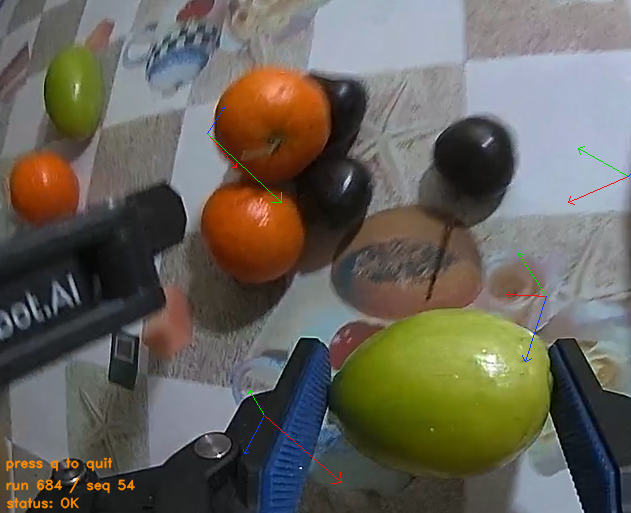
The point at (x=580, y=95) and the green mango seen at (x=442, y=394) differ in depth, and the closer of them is the green mango seen at (x=442, y=394).
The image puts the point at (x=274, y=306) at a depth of 0.182 m.
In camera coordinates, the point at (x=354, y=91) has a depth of 0.166 m.
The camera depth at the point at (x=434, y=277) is 0.158 m.
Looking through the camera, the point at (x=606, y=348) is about 0.129 m away.
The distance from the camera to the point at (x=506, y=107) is 0.157 m.
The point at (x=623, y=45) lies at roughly 0.141 m from the camera.
